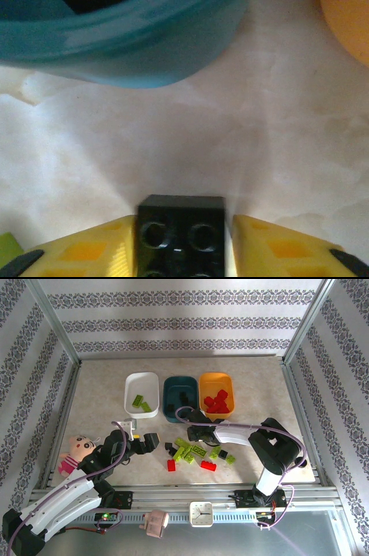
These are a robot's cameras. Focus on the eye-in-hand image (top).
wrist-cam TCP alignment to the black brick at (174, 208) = Left by 4 millimetres and up by 17 millimetres.
